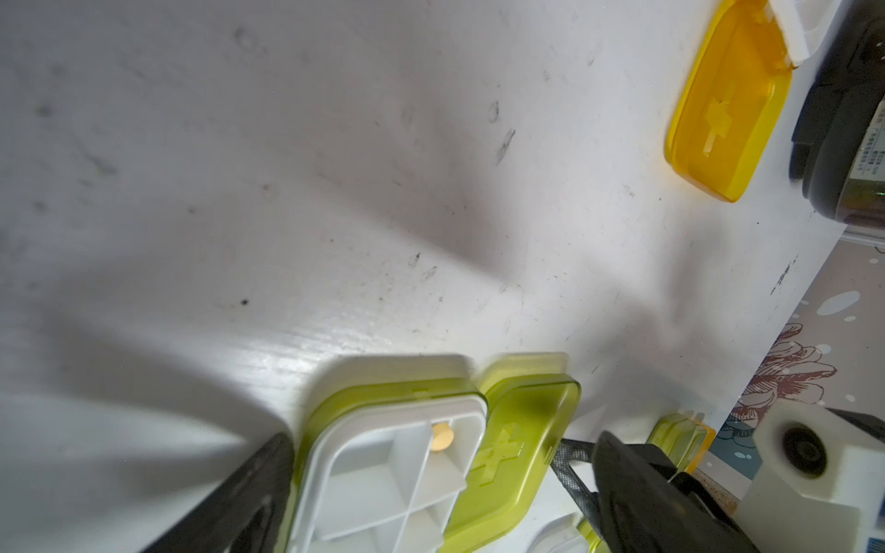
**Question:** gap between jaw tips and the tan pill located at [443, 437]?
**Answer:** 2.4 centimetres

